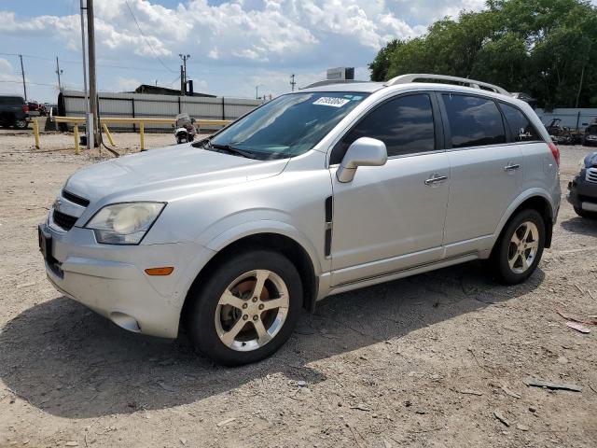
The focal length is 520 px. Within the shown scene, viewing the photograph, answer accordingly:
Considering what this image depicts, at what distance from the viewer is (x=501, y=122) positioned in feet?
15.2

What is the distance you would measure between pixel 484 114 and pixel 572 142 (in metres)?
29.6

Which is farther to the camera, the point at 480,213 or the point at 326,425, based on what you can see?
the point at 480,213

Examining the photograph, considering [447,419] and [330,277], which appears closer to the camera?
[447,419]

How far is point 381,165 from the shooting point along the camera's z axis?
333cm

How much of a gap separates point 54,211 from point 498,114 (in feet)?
12.2

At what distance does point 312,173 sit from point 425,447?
173cm

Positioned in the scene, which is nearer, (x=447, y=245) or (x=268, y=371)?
(x=268, y=371)

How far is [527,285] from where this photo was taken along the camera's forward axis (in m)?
4.93

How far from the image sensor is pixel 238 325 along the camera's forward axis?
10.3ft

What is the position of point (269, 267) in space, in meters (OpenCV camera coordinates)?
(-0.18, 0.26, 3.15)

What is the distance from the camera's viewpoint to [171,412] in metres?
2.79

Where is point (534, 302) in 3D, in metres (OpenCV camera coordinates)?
(2.05, 0.69, 4.51)

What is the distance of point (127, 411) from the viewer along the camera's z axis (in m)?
2.77

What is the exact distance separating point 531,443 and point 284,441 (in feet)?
4.13

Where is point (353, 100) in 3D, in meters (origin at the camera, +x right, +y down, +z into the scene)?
(0.40, -0.91, 3.82)

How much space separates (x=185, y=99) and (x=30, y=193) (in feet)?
94.2

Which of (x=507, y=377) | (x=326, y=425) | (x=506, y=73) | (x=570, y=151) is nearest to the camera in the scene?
(x=326, y=425)

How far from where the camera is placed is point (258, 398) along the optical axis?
2.95 m

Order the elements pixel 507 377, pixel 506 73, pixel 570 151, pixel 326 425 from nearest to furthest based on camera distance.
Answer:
pixel 326 425 → pixel 507 377 → pixel 570 151 → pixel 506 73

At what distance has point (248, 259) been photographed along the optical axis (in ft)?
10.1

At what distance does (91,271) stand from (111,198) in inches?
16.6

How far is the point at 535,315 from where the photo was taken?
4.26 meters
